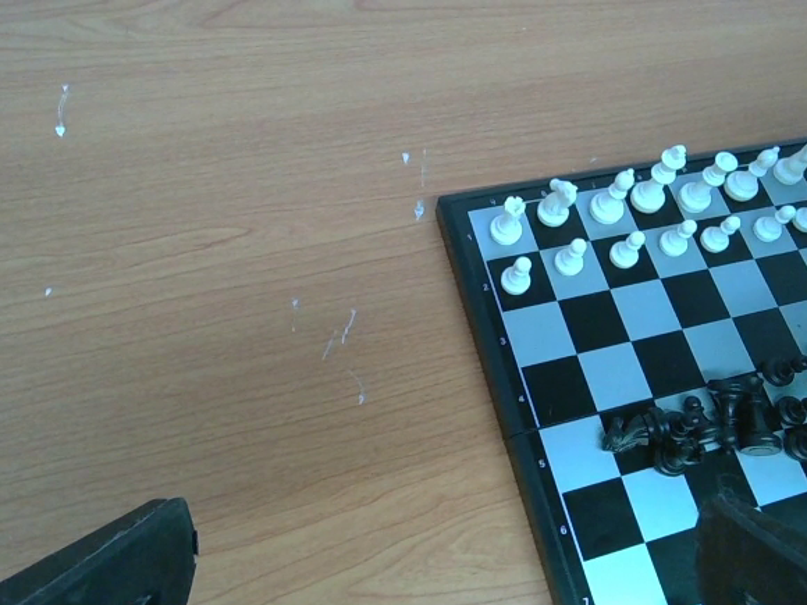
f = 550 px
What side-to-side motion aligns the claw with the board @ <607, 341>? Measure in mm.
86 to the right
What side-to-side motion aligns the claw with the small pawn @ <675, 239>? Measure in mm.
131 to the right
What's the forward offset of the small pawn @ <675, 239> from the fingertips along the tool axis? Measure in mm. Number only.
230
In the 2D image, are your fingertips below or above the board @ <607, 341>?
below
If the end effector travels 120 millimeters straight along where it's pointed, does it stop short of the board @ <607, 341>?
yes
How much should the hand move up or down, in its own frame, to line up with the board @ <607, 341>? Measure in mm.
52 down
